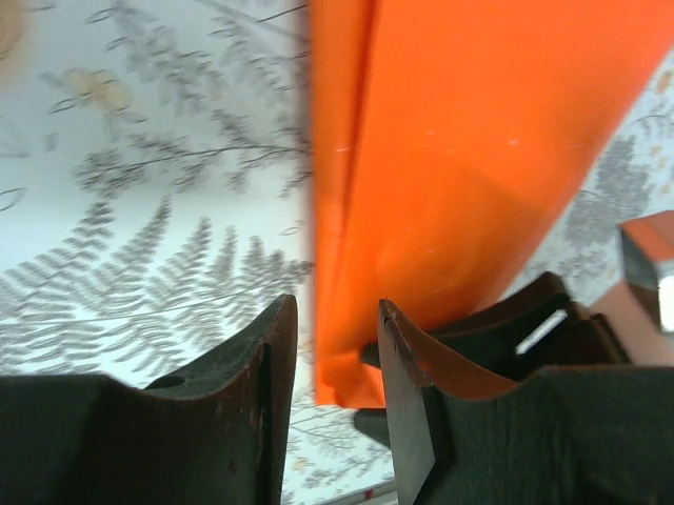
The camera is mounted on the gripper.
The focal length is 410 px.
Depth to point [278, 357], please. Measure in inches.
4.1 in
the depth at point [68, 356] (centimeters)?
16.6 cm
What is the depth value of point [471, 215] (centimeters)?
22.6 cm
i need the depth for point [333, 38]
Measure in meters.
0.161 m
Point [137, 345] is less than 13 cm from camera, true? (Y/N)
N
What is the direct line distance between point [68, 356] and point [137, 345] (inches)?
1.0 in
